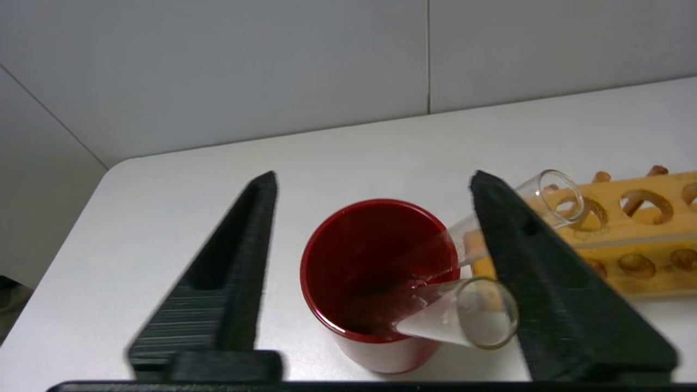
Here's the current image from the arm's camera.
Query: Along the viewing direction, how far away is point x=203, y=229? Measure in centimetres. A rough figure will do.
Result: 34 cm
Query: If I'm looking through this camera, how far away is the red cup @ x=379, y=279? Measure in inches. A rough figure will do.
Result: 10 in
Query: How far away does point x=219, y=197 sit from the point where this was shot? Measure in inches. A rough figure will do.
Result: 14 in
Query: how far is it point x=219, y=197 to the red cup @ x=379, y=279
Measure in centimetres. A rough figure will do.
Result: 20 cm
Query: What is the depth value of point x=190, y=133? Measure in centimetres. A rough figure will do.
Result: 41 cm
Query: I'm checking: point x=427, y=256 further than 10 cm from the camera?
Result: Yes
